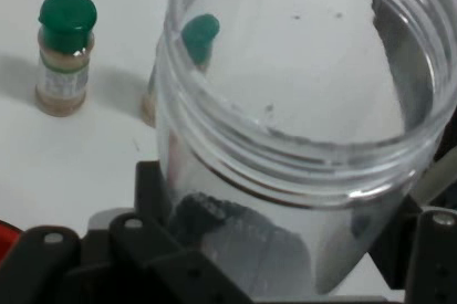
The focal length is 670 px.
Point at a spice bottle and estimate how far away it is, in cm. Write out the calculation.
Location: (69, 13)
Edges: (39, 50), (89, 56)
Size in pixels = √((89 − 39)² + (56 − 50)²) = 50 px
Real size ≈ 3.3 cm
Depth = focal length × real size ÷ size in pixels = 670 × 3.3 ÷ 50 = 44.2 cm
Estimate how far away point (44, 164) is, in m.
0.48
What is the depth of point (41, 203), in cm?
46.1
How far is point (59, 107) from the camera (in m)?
0.49
